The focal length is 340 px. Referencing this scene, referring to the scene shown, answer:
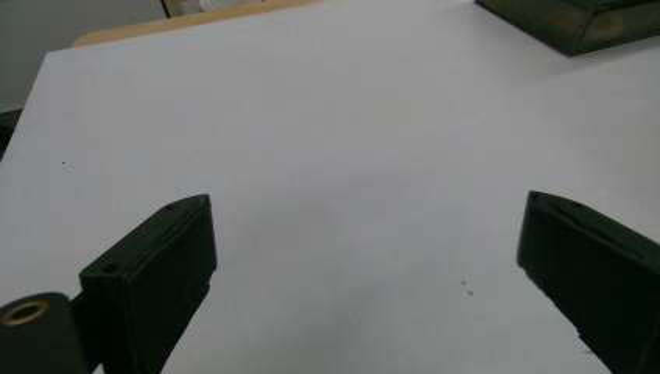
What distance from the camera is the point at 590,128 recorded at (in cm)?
21.8

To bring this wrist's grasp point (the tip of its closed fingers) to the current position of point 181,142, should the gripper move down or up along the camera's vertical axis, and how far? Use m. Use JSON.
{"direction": "up", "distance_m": 0.038}

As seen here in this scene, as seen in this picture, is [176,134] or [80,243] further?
[176,134]

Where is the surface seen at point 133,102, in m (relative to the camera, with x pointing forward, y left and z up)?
(0.263, 0.155, 0.067)

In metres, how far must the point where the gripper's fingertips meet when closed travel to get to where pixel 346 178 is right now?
0.09

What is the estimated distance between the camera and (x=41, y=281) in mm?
163

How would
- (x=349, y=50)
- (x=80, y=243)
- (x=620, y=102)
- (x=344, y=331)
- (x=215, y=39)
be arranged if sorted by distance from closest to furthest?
1. (x=344, y=331)
2. (x=80, y=243)
3. (x=620, y=102)
4. (x=349, y=50)
5. (x=215, y=39)

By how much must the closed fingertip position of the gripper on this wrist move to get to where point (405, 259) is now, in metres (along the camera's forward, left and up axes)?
(0.048, -0.026, -0.027)

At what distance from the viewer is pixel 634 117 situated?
8.76 inches

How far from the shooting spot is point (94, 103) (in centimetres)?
26.4

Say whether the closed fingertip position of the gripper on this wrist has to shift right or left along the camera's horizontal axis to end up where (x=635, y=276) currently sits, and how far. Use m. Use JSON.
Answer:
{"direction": "right", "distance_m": 0.047}

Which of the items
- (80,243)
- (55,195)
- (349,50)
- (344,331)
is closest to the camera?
(344,331)

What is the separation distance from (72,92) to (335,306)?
282 mm

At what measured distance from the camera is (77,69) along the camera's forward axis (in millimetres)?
301

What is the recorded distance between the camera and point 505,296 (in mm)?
147

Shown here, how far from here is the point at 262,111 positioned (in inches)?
9.72

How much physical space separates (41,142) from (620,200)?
1.194ft

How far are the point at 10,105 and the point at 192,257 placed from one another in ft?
6.20

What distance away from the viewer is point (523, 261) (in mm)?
93

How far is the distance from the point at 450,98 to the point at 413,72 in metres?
0.04

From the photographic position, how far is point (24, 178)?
211 mm

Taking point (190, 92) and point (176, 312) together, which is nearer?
point (176, 312)

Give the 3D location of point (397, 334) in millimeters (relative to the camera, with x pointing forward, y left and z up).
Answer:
(139, -28, -61)

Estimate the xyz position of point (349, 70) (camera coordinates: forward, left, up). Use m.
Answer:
(0.278, -0.016, 0.096)

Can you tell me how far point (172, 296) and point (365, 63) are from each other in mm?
257

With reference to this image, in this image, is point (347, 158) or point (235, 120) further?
point (235, 120)

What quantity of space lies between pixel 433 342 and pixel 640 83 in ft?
0.85
